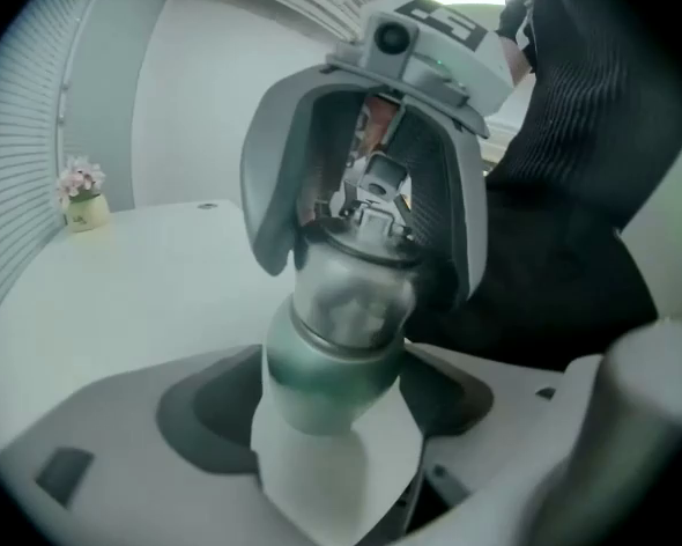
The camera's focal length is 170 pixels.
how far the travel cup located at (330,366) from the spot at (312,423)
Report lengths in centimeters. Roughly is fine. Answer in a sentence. The estimated distance from the spot at (312,423) to the travel cup located at (330,366) is 4 centimeters.
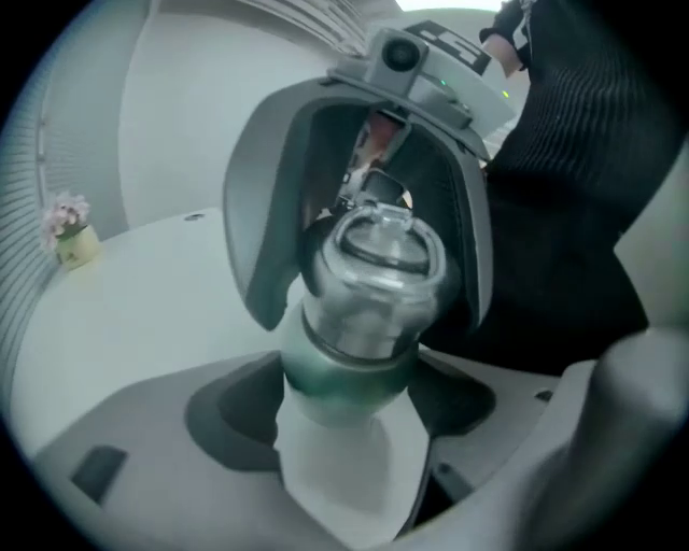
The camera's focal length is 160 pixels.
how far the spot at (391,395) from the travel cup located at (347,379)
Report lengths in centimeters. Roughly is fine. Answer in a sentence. The estimated distance from the travel cup located at (347,379) to the spot at (391,395) is 4 centimeters.
